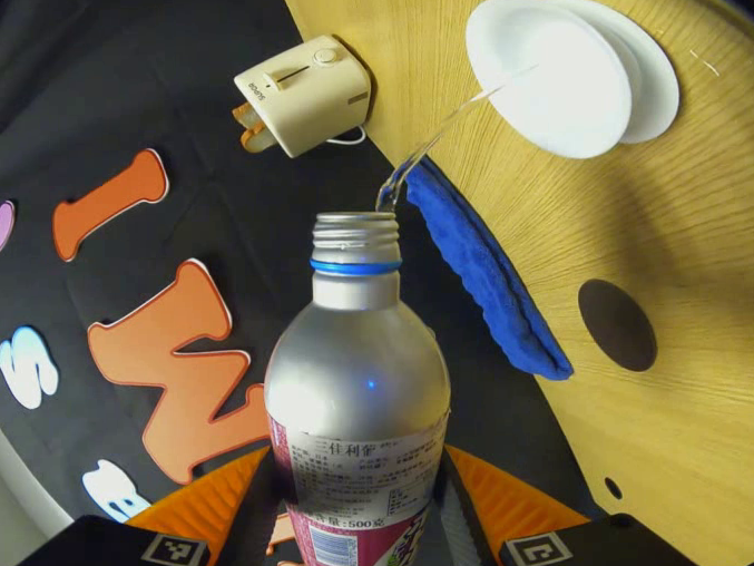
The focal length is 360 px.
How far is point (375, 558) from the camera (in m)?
0.108
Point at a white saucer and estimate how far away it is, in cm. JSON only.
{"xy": [561, 105], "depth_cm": 9.3}
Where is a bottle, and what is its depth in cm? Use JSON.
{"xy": [354, 383], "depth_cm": 9.2}
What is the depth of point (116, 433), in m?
0.504
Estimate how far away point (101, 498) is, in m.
0.499
